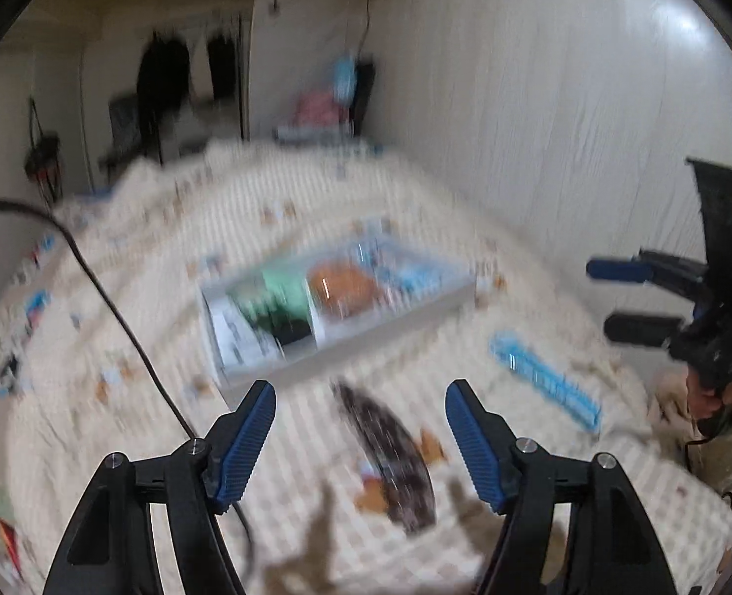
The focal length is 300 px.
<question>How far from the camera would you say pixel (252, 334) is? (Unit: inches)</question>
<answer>10.6 inches</answer>
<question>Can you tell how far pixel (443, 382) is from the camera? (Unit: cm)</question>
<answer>24.0 centimeters</answer>
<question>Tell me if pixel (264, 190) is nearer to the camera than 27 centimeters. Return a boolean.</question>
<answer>false</answer>
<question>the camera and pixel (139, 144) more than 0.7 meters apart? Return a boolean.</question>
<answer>true</answer>
